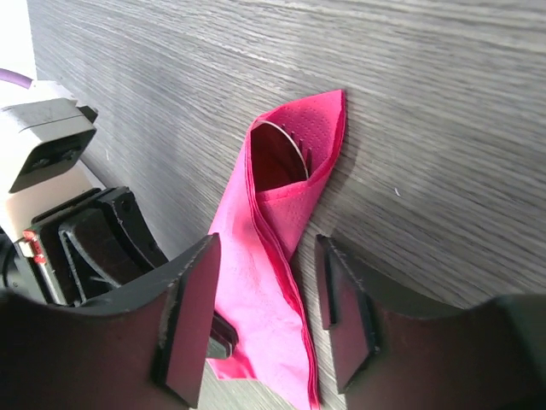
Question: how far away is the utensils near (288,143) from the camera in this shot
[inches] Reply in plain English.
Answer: The utensils near (288,143) has a depth from the camera of 5.5 in.

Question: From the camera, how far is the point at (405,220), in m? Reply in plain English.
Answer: From the viewpoint of this photo, the point at (405,220) is 0.124 m away.

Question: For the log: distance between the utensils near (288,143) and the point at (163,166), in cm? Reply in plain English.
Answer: The actual distance between the utensils near (288,143) and the point at (163,166) is close to 14.1 cm.

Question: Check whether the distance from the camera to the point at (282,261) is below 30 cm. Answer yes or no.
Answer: Yes.

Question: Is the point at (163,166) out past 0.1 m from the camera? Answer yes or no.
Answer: Yes.

